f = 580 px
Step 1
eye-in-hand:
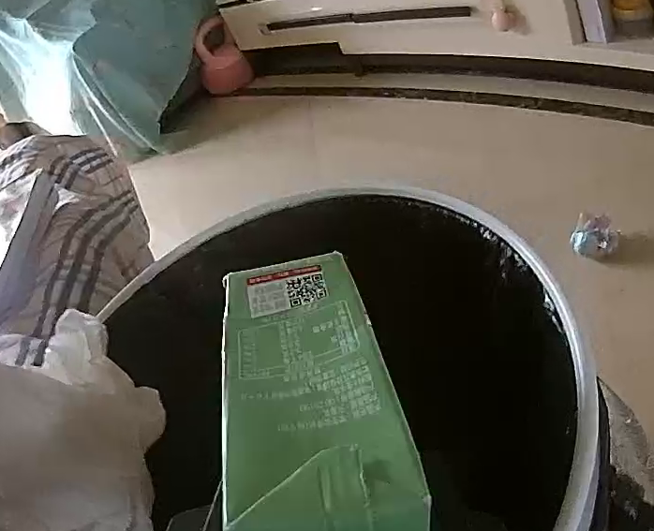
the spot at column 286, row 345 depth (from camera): 5 inches
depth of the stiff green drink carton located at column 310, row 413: 4 inches
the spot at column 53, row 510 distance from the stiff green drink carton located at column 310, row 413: 3 inches
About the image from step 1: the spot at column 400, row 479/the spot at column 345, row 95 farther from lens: The spot at column 345, row 95
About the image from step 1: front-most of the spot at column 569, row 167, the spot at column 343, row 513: The spot at column 343, row 513
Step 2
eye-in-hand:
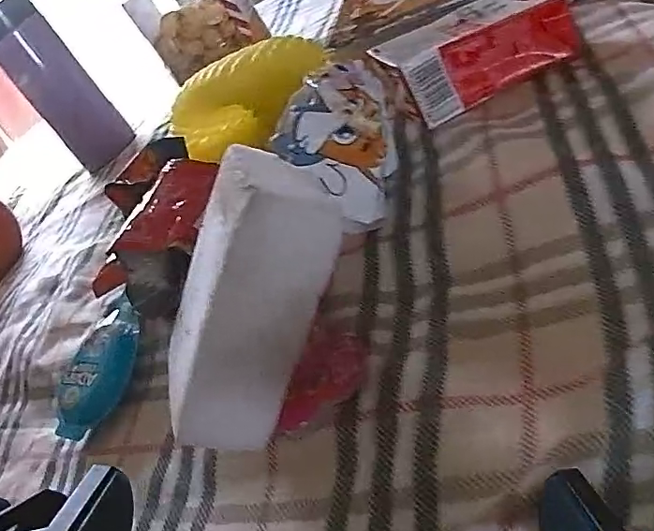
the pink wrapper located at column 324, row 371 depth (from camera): 7 inches
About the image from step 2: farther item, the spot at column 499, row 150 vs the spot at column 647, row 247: The spot at column 499, row 150
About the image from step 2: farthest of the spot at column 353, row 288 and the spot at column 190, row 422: The spot at column 353, row 288
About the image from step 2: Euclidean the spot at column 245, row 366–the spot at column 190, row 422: 1 inch
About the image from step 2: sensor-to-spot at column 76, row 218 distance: 18 inches
